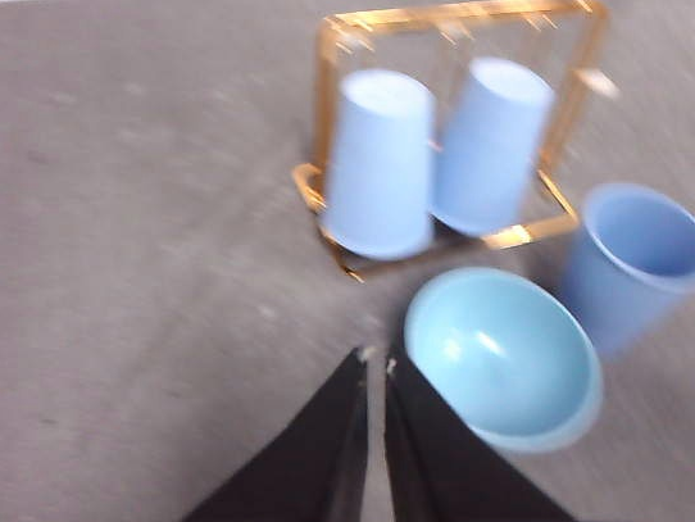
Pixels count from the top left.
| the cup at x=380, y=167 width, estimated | 73 millimetres |
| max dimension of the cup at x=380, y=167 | 133 millimetres |
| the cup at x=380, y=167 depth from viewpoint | 384 millimetres |
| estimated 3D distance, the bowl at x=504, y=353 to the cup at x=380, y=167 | 160 millimetres |
